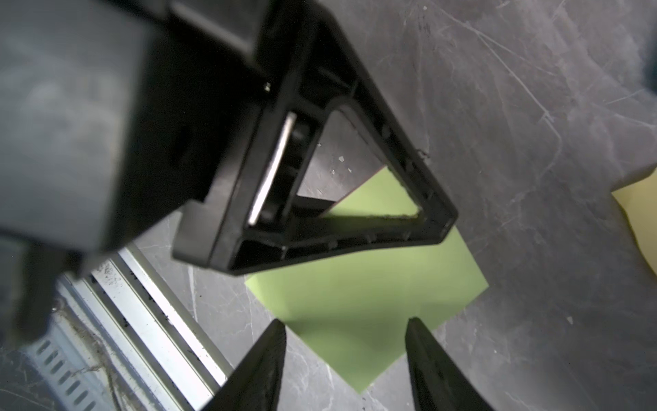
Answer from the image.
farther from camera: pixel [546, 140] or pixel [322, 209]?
pixel [546, 140]
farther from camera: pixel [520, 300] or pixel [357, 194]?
pixel [520, 300]
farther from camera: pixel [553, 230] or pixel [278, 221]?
pixel [553, 230]
